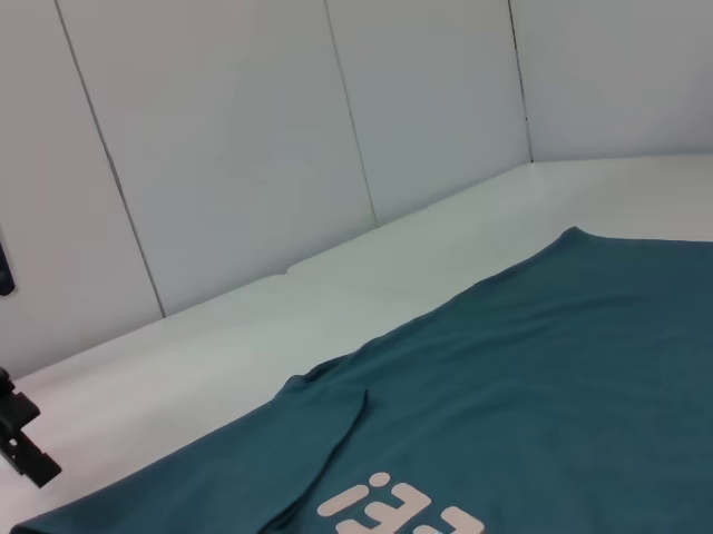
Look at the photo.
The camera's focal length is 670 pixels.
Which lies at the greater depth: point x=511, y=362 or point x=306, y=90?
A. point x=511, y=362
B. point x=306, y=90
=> B
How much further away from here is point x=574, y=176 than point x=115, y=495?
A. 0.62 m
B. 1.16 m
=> A
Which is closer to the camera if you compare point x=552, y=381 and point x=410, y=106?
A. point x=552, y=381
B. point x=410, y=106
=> A
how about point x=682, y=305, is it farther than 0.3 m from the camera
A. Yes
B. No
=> A
